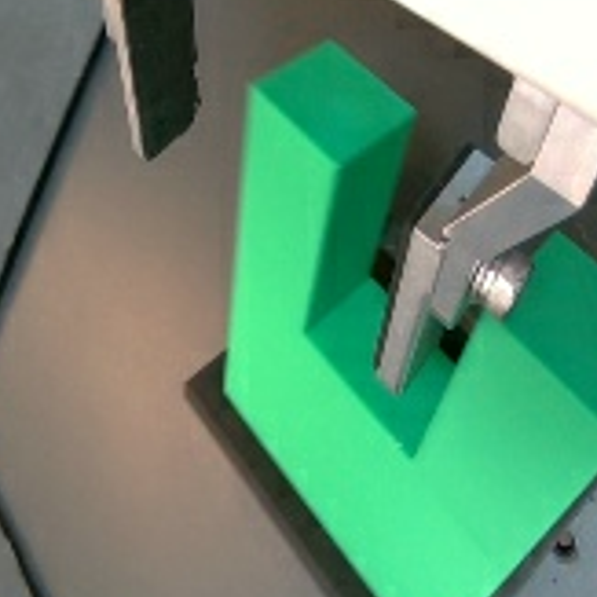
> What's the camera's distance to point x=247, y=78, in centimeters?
Approx. 25.9 cm
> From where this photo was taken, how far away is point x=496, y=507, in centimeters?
Approx. 13.3 cm
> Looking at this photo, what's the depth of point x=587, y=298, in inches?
Approx. 4.9 in
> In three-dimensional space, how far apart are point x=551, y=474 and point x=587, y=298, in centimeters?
Approx. 2.8 cm
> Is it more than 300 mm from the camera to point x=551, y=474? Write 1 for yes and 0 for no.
0
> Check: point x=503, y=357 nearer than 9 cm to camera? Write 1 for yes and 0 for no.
0
